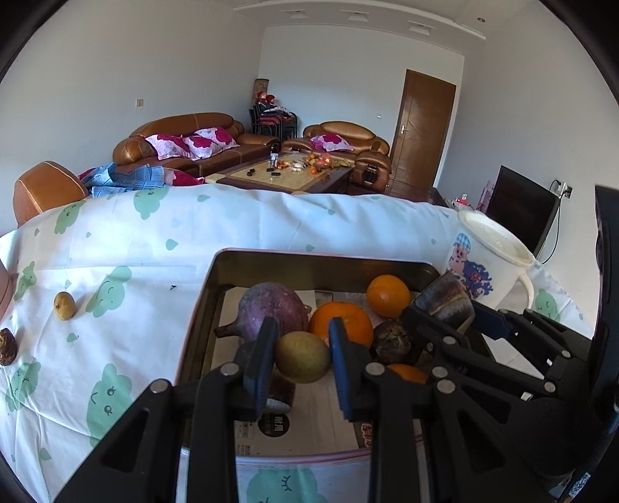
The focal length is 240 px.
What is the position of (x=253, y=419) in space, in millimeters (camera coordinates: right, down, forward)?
(-16, 51, 64)

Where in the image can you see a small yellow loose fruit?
(64, 305)

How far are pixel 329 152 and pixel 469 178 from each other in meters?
1.957

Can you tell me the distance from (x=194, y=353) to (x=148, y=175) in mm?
1441

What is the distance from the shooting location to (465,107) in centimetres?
241.0

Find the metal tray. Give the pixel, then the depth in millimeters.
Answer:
(309, 258), 194 millimeters

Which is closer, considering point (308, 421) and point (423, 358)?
point (308, 421)

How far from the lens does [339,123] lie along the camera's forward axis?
3286mm

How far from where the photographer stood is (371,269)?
0.682 ft

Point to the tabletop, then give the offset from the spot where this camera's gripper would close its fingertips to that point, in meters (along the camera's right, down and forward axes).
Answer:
(154, 247), offset (-0.155, -0.052, 0.082)

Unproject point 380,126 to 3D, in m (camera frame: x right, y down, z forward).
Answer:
(1.316, -2.355, 3.385)

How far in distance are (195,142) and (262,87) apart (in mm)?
2445

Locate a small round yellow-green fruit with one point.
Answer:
(303,356)

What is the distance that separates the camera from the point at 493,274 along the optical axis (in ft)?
0.538

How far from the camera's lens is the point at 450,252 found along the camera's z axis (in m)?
0.218

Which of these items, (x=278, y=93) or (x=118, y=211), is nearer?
(x=118, y=211)

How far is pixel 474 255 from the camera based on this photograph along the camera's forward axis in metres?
0.177

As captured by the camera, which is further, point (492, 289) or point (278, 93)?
point (278, 93)

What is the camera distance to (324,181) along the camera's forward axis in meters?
1.621

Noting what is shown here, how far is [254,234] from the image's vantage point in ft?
0.764

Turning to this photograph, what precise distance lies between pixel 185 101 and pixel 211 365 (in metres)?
3.415
